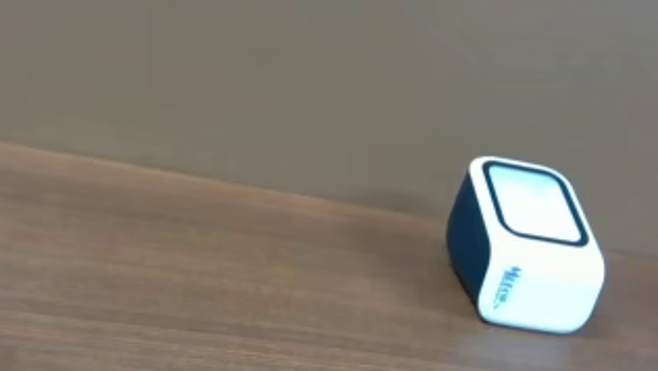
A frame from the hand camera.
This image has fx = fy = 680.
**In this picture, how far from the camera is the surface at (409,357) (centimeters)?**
Roughly 44.4 centimeters from the viewpoint.

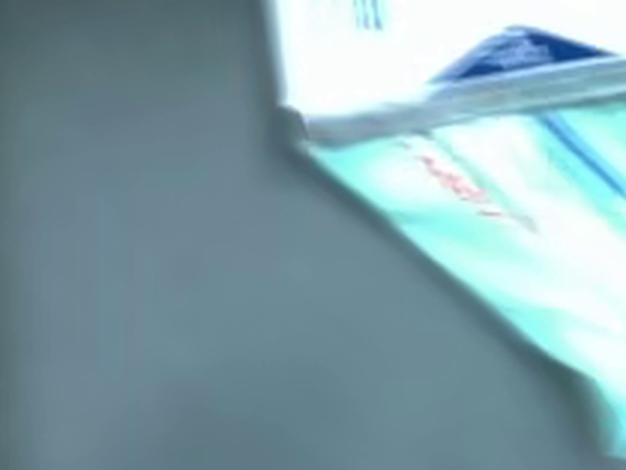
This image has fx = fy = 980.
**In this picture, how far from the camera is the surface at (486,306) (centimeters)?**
Roughly 28.7 centimeters from the viewpoint.

